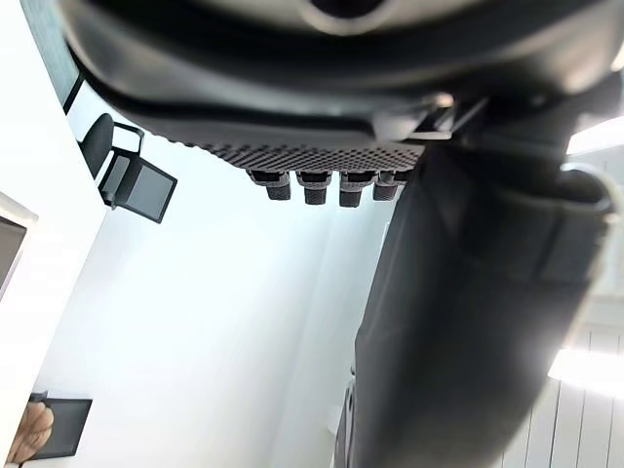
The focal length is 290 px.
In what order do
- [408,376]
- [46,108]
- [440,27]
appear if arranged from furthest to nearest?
[46,108]
[408,376]
[440,27]

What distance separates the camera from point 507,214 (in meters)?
0.047

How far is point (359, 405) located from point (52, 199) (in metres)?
0.689

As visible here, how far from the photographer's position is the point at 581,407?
5.530 ft

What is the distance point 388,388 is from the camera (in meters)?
0.063

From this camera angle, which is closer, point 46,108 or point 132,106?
point 132,106

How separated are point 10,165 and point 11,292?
299 millimetres

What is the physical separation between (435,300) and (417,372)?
0.016 meters

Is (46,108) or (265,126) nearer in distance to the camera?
(265,126)

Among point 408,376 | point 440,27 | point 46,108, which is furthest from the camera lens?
point 46,108

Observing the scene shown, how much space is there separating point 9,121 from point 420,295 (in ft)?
1.485

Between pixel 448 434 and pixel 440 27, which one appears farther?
pixel 448 434

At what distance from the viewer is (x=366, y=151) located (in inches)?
2.60

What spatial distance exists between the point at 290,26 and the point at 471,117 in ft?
0.104

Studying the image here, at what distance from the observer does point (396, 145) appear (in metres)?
0.060

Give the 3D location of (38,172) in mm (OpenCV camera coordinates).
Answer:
(-424, -111, 426)

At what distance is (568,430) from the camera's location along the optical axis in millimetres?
1694

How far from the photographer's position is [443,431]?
0.199ft

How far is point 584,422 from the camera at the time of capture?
1.646 meters

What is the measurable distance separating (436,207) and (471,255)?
11mm

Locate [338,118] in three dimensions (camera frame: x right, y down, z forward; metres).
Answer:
(0.002, -0.022, 0.051)

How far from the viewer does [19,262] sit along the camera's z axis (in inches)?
19.09

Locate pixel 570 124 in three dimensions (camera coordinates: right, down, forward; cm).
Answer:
(3.8, -1.9, 4.5)
